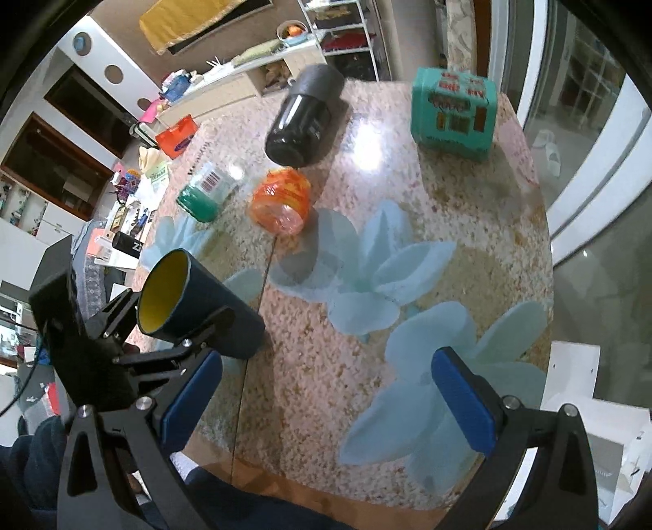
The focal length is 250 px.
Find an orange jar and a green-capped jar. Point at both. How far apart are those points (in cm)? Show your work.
Orange jar: pixel (281, 200), depth ~ 23.6 cm
Green-capped jar: pixel (206, 192), depth ~ 29.8 cm
Difference across the image ~ 12.6 cm
Depth difference = 29.8 - 23.6 = 6.2 cm
Total distance = sqrt(difference across the image**2 + depth difference**2) = sqrt(12.6**2 + 6.2**2) = 14.0 cm
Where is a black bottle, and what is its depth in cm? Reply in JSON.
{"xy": [306, 118], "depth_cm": 26.5}
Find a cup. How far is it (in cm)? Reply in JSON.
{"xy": [204, 302], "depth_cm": 16.7}
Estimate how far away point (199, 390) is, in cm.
8.5
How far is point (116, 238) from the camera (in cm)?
60.6
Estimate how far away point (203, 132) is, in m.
0.45
